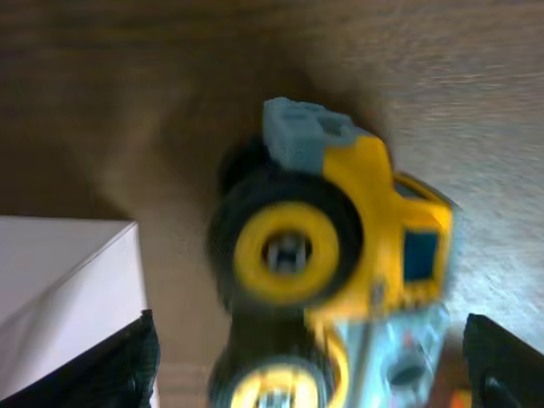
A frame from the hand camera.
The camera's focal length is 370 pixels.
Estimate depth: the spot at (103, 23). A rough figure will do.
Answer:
0.13 m
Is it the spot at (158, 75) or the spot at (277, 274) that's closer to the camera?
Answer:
The spot at (277, 274)
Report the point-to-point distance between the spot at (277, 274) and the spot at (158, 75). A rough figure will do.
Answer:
0.09 m
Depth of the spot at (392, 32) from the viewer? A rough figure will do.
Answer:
0.12 m
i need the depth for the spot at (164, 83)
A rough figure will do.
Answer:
0.14 m
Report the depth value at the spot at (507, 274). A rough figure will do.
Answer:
0.14 m
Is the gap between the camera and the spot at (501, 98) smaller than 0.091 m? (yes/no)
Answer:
No
